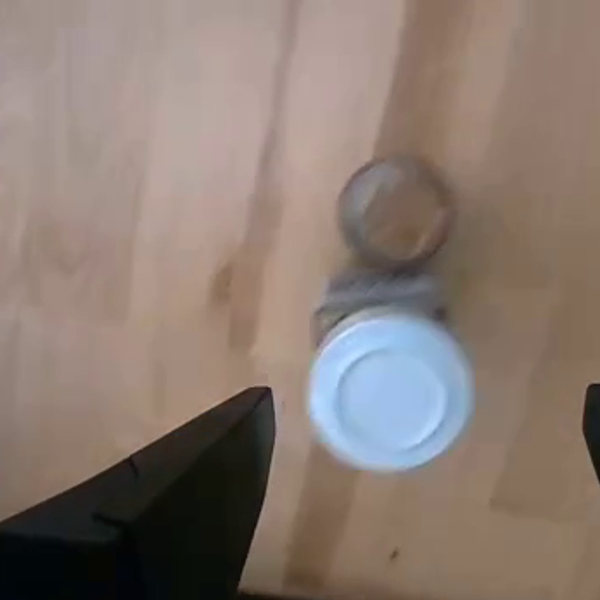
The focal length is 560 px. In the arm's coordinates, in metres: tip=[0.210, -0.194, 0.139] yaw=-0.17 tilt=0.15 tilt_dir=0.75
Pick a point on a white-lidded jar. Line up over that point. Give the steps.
White-lidded jar: pixel (386, 384)
Where the gripper would land: (395, 355)
Offset right in the image ≈ -0.003 m
Offset up in the image ≈ -0.008 m
Image right, in the arm's axes = (cos(yaw), sin(yaw)) = (cos(-0.17), sin(-0.17)) = (0.986, -0.169)
Image up, in the arm's axes = (-sin(yaw), cos(yaw)) = (0.169, 0.986)
Move = offset right × image right + offset up × image up = -0.003 × (0.986, -0.169) + (-0.008) × (0.169, 0.986) = (-0.004, -0.007) m
New position = tip + move = (0.210, -0.194) + (-0.004, -0.007) = (0.206, -0.201) m
Distance to move = √((-0.004)² + (-0.007)²) = 0.008 m
Lined up to begin with (within 0.02 m)? 0.008 < 0.02, so yes
